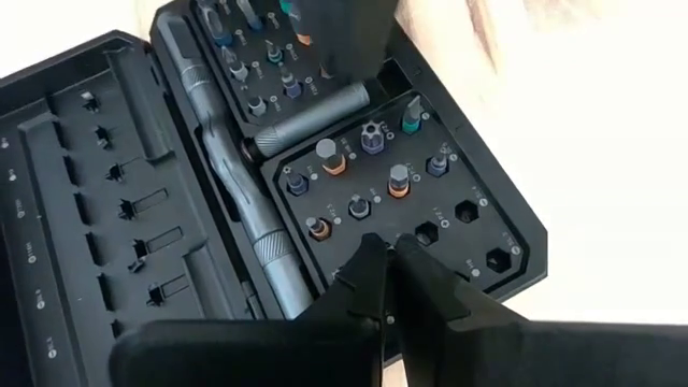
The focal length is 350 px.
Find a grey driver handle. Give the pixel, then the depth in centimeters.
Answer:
[253,204], 12.3 centimeters

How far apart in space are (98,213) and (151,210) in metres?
0.023

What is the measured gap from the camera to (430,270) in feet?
0.262

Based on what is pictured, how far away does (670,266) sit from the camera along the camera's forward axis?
13.4 cm

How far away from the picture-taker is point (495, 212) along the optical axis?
0.122 metres

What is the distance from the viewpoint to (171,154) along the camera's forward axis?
14.3 centimetres

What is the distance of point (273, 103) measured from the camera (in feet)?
0.442

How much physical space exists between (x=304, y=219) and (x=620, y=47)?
0.157 metres

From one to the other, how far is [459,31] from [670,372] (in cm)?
15.3

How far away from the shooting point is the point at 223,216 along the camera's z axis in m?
0.132

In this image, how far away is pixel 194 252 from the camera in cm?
13.2

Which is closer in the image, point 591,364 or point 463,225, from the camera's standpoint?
point 591,364

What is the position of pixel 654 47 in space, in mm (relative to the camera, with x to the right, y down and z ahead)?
(134, -65, 151)

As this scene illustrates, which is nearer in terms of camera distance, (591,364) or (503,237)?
(591,364)

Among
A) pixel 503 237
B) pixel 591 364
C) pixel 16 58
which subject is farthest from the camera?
pixel 16 58

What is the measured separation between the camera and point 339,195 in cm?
12.5

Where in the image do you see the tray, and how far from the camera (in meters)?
(375, 184), 0.126 meters

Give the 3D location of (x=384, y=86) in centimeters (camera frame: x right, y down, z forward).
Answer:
(1.5, -4.3, 13.6)

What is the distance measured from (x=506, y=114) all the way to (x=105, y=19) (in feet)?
0.620
